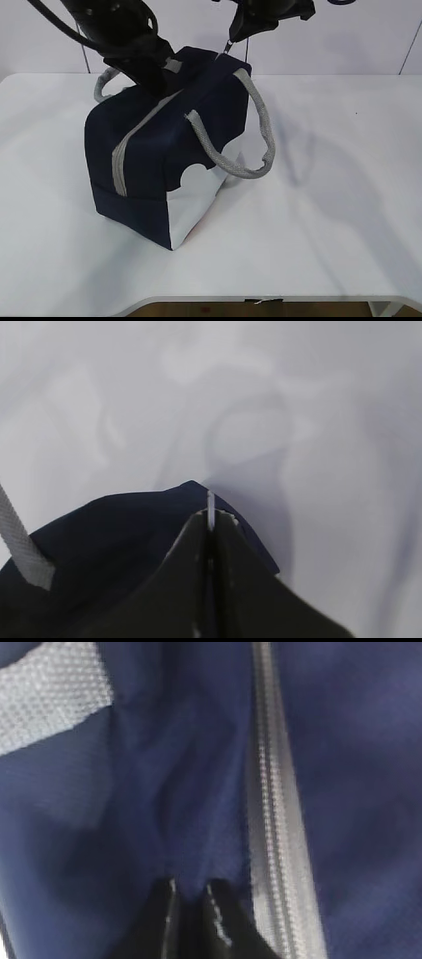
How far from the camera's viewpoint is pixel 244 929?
3.69 inches

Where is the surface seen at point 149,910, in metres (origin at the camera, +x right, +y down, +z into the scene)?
(-0.012, 0.021, 0.100)

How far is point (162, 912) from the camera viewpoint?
98 millimetres

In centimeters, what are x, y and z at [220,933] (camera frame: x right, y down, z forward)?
(0.2, 2.4, 9.2)

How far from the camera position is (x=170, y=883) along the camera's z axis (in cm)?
11.3

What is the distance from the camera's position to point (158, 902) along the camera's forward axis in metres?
0.103

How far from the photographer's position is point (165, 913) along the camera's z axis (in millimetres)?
98

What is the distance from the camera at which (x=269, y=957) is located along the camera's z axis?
8.6 centimetres

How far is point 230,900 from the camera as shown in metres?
0.106

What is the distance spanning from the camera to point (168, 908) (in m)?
0.101

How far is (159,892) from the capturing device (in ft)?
0.353
